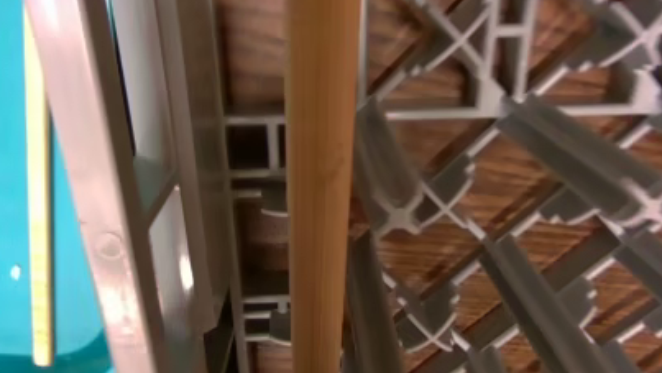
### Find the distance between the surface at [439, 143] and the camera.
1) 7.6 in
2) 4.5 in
1

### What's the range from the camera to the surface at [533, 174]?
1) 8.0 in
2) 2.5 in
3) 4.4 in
1

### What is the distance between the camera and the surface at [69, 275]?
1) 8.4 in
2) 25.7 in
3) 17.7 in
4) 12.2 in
1

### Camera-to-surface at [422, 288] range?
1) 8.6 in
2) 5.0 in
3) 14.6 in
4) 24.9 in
1

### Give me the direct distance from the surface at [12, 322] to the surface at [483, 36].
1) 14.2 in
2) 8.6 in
2

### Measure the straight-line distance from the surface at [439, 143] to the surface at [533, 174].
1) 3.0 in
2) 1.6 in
2

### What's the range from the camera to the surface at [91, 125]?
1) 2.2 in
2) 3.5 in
2

